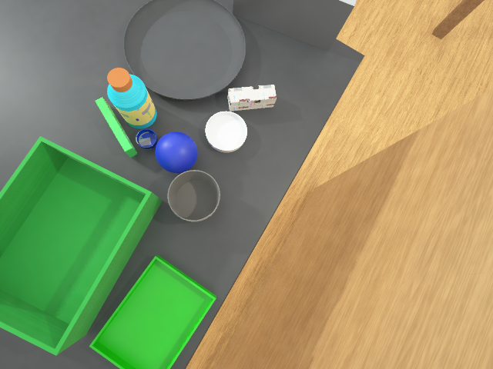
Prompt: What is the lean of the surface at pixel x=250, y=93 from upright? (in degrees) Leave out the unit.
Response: 90

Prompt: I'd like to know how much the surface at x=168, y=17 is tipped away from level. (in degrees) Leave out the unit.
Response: 2

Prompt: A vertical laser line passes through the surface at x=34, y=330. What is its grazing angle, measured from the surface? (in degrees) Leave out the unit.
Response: 0

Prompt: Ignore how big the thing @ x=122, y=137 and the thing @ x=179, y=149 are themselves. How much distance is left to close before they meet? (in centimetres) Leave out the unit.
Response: 3.8

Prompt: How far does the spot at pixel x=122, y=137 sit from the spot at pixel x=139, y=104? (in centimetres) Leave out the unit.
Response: 6.9

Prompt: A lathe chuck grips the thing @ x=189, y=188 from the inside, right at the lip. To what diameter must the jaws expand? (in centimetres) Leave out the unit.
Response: 7.6

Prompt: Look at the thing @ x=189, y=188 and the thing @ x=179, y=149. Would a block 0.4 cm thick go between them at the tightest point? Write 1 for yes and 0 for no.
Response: 1

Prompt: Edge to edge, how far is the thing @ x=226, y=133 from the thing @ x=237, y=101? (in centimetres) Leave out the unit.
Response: 0.8

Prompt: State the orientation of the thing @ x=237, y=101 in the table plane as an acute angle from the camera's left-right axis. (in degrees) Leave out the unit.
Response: 9

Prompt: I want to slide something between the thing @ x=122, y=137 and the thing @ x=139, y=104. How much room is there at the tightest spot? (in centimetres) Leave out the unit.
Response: 1.1

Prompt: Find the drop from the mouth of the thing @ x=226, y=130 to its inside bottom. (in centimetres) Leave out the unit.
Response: 1.3

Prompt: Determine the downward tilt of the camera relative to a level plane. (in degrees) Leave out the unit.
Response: 77

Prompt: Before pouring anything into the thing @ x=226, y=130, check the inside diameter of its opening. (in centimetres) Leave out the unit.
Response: 7.0

